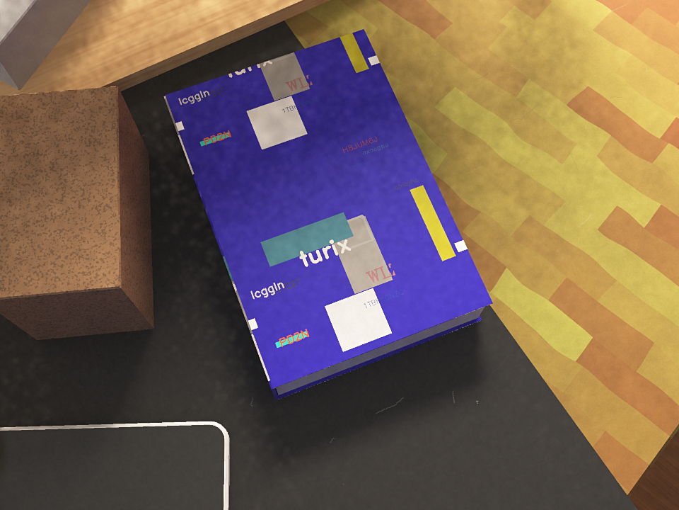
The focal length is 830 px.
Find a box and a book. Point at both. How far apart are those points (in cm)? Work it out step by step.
Box: pixel (74, 214), depth ≈ 40.5 cm
Book: pixel (325, 212), depth ≈ 45.4 cm
Gap in the image plane ≈ 12.1 cm
Depth gap = 45.4 - 40.5 = 4.9 cm
Total distance = sqrt(gap in the image plane^2 + depth gap^2) = sqrt(12.1^2 + 4.9^2) = 13.1 cm
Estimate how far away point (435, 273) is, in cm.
44.3
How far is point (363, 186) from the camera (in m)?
0.459
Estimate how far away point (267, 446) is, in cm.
44.7
